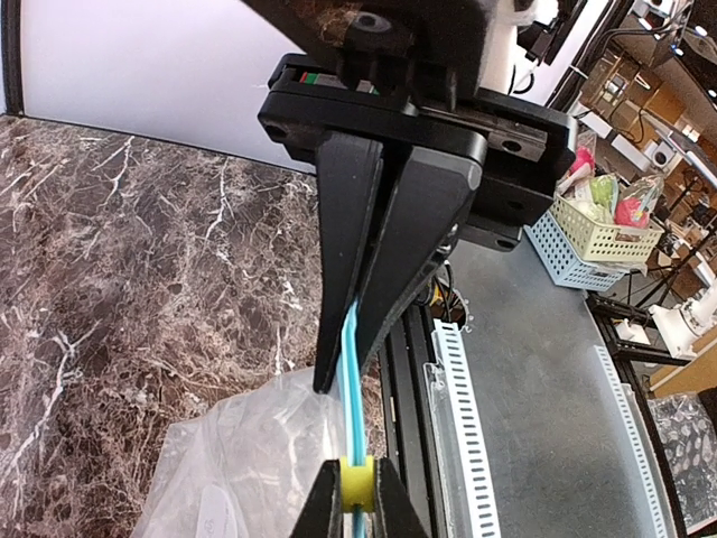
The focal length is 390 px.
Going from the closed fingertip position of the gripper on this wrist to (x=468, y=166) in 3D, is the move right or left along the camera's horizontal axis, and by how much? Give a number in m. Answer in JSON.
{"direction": "right", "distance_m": 0.029}

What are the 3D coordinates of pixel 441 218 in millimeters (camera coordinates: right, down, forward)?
(24, -14, 99)

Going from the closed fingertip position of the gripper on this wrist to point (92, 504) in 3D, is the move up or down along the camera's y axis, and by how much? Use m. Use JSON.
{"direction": "down", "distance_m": 0.137}

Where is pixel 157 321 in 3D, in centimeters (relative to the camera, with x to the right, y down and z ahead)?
(-20.0, 5.2, 36.4)

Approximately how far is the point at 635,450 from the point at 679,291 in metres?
3.607

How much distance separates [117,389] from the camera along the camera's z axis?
0.984ft

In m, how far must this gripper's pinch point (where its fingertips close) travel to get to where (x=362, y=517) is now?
0.013

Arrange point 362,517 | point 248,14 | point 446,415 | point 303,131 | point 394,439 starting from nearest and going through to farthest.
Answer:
1. point 362,517
2. point 303,131
3. point 394,439
4. point 446,415
5. point 248,14

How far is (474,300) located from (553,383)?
18.2 cm

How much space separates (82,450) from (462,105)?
14.31 inches

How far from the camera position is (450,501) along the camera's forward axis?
337mm

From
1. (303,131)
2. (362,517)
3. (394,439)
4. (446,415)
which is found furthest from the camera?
(446,415)

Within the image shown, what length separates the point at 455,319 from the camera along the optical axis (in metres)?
0.524

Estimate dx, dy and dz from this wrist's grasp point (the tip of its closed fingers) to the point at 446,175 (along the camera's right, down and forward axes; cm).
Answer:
(2.3, -7.9, 0.5)

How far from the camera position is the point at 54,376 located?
0.278 metres

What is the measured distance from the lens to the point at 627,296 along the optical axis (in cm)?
241.8

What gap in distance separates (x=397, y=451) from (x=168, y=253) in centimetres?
34.2

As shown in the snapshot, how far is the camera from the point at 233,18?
1.608 feet

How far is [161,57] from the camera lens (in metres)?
0.518

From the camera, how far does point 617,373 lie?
1.943 feet

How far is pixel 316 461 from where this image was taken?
1.066ft

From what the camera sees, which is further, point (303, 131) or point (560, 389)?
point (560, 389)

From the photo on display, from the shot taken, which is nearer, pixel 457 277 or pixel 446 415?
pixel 446 415

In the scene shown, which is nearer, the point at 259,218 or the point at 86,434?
the point at 86,434

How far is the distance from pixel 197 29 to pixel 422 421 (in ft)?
2.111

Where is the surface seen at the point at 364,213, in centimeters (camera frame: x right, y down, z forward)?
(0.4, -1.6, 10.4)

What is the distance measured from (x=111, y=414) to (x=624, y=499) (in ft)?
2.190
